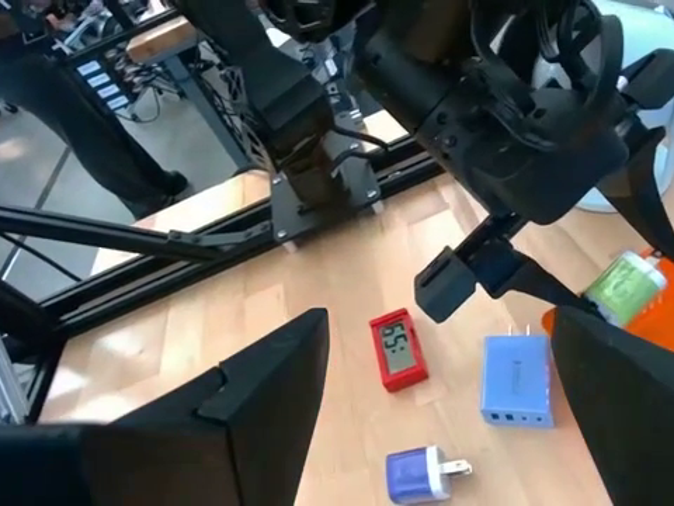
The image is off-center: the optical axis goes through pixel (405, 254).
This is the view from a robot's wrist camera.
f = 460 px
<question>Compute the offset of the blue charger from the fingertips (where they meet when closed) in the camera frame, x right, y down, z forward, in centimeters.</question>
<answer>6.6, 6.7, 19.0</answer>
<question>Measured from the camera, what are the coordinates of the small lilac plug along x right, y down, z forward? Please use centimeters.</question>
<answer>1.4, 13.8, 27.7</answer>
